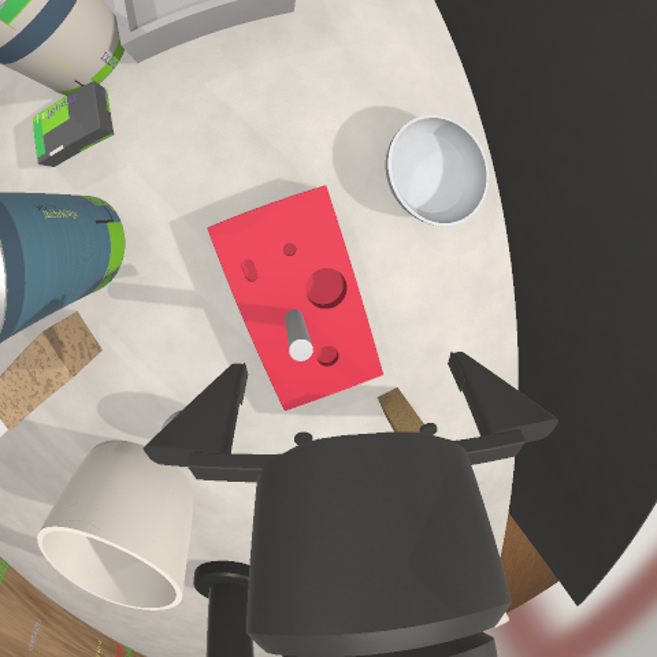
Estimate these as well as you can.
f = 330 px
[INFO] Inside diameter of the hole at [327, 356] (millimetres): 15
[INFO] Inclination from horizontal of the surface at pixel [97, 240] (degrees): 90
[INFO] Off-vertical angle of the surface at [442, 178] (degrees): 90
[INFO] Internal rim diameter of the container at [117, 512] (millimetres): 108
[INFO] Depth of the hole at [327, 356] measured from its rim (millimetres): 6
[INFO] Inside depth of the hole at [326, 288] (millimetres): 12
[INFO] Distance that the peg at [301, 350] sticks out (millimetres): 52
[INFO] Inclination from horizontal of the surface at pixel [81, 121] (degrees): 0
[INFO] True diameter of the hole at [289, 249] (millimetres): 8
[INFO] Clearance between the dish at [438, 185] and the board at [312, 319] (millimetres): 39
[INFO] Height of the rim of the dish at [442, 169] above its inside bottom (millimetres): 16
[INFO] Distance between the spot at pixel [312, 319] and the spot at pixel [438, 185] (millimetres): 127
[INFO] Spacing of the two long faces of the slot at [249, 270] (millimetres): 8
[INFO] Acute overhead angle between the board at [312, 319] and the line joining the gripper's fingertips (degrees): 74
